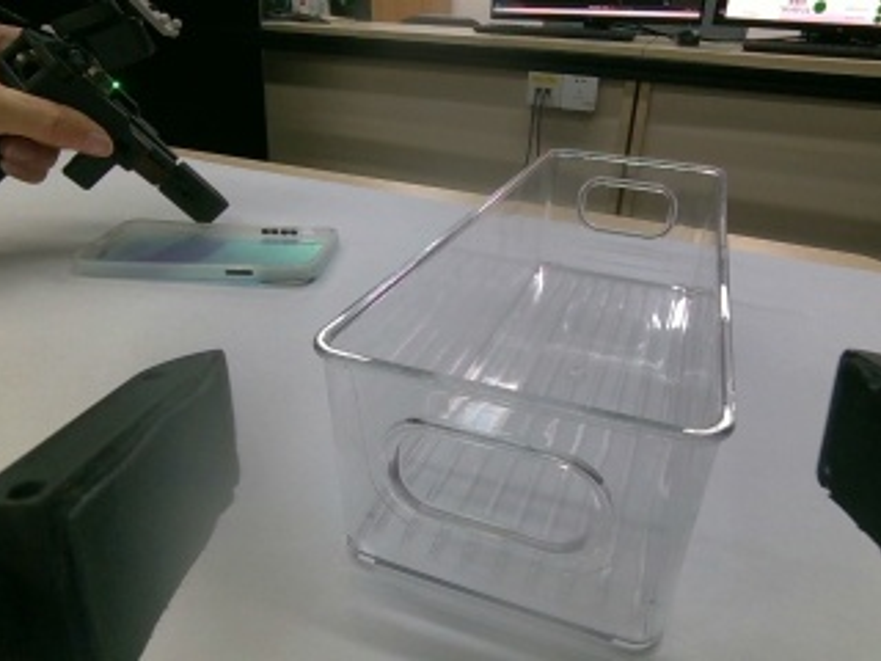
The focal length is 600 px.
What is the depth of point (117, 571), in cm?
6.2
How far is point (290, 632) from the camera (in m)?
0.160
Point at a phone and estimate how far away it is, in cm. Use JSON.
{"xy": [150, 249], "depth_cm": 36.7}
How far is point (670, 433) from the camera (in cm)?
12.4
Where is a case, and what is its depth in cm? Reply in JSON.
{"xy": [527, 362], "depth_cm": 28.2}
